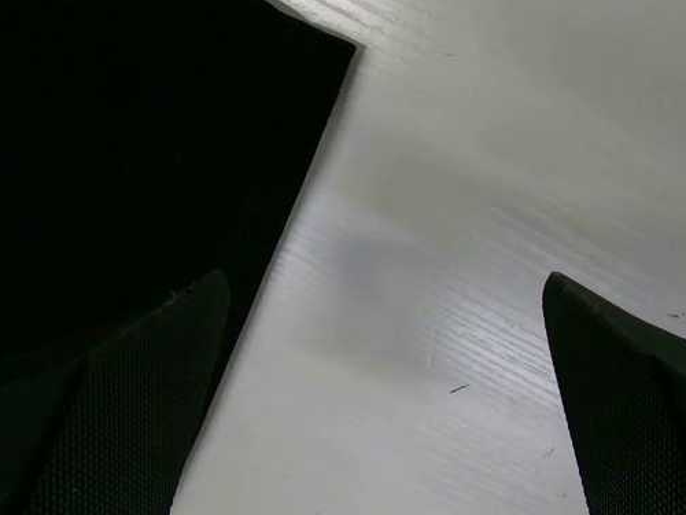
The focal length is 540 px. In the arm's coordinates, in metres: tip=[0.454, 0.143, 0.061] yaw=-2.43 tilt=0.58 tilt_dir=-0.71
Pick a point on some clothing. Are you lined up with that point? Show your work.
Clothing: pixel (118, 122)
Where the gripper would land: (401, 231)
Offset right in the picture ≈ -0.100 m
Offset up in the picture ≈ 0.039 m
Picture right, in the arm's axes = (cos(yaw), sin(yaw)) = (cos(-2.43), sin(-2.43)) = (-0.757, -0.653)
Picture up, in the arm's axes = (-sin(yaw), cos(yaw)) = (0.653, -0.757)
Move = offset right × picture right + offset up × picture up = -0.100 × (-0.757, -0.653) + 0.039 × (0.653, -0.757) = (0.101, 0.036) m
Target = tip + move = (0.454, 0.143) + (0.101, 0.036) = (0.555, 0.179) m
Distance to move = √(0.101² + 0.036²) = 0.107 m
Lined up (within 0.02 m)? 0.107 ≥ 0.02, so no
